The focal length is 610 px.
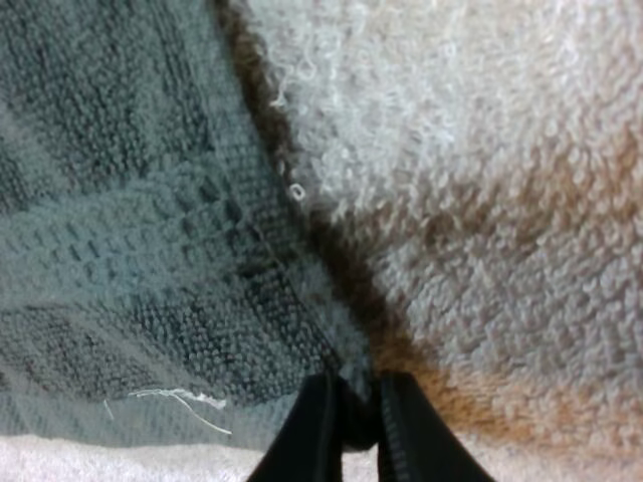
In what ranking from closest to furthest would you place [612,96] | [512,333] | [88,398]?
[612,96] < [512,333] < [88,398]

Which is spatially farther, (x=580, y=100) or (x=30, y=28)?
(x=30, y=28)

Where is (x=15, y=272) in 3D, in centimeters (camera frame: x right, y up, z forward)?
(-7.9, -0.6, 15.6)

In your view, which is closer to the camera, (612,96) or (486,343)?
(612,96)

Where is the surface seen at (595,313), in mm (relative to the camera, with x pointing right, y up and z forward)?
(44, -11, 103)

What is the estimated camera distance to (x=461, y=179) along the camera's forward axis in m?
0.101

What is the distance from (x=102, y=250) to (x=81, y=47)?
0.141ft

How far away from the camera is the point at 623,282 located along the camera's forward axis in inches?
3.85

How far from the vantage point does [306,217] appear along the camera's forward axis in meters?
0.121

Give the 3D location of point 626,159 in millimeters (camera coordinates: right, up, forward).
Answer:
(43, 13, 89)

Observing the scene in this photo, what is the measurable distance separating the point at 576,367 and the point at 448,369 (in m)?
0.024

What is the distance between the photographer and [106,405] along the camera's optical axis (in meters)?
0.183

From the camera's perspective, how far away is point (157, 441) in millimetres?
183

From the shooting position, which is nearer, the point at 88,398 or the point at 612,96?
the point at 612,96

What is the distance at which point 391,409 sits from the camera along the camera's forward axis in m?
0.090

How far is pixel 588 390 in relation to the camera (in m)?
0.111

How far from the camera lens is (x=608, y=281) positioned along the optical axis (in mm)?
99

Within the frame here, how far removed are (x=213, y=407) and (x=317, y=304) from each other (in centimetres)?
5.0

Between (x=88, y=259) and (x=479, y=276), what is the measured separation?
87 mm

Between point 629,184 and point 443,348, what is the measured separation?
48mm

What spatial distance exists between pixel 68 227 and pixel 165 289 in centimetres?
2.7

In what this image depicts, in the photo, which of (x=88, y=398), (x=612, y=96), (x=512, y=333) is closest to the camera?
(x=612, y=96)

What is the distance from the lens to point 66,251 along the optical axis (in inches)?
5.59
